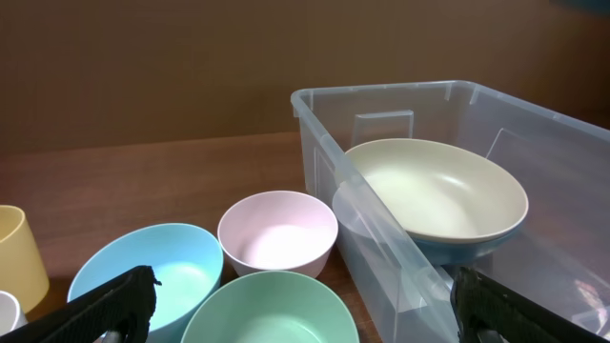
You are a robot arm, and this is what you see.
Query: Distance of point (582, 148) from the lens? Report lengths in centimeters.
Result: 31.2 centimeters
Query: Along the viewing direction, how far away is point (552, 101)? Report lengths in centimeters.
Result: 72.7 centimeters
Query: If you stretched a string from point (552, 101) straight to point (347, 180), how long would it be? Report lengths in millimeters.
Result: 767 millimeters
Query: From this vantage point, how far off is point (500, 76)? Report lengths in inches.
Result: 26.2 inches
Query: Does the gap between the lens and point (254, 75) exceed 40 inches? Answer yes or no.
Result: No
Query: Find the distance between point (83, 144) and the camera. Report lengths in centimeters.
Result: 55.4 centimeters
